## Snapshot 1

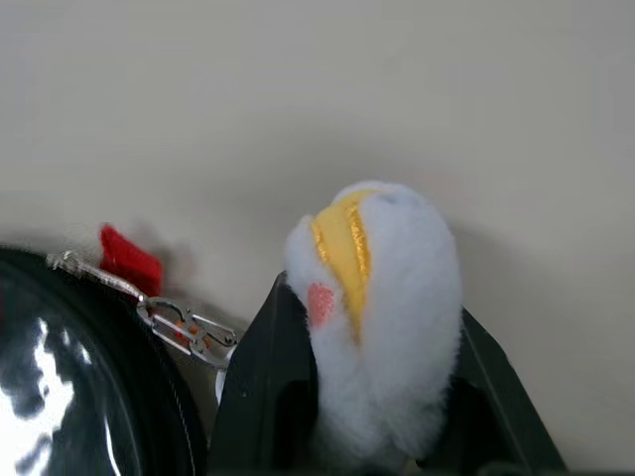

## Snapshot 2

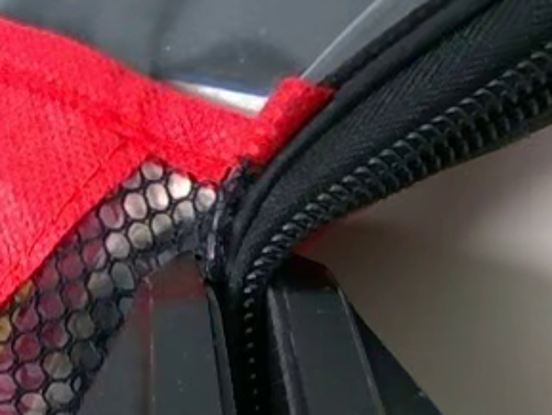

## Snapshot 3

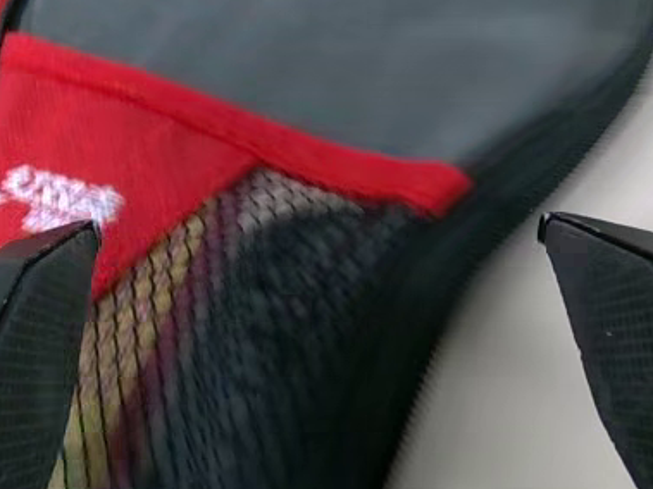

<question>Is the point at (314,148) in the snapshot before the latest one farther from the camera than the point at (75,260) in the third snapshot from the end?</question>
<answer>No</answer>
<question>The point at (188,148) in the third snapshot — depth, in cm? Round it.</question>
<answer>16cm</answer>
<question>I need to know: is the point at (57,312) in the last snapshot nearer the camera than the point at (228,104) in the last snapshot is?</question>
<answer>Yes</answer>
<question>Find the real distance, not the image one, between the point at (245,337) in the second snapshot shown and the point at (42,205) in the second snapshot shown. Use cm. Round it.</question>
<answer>4cm</answer>
